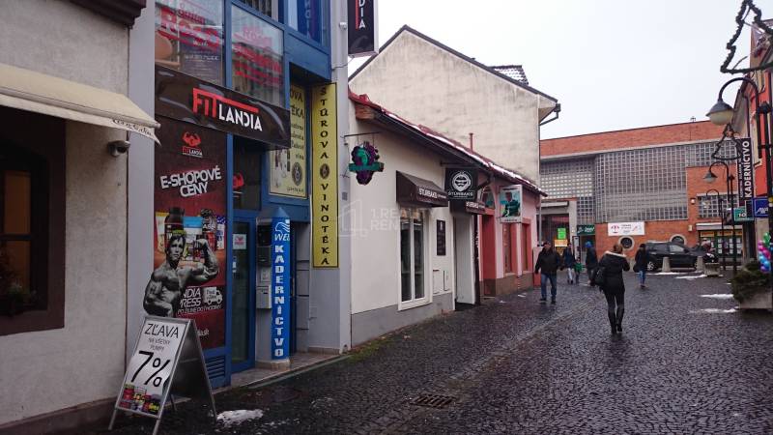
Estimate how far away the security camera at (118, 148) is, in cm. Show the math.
Opposite edges: (106, 145), (130, 145)
Actual span: about 22.9 cm
Span in pixels = 130 - 106 = 24 px
Focal length: about 570 px
Distance = focal length * actual span / span in pixels = 570 * 22.9 / 24 = 543.9 cm
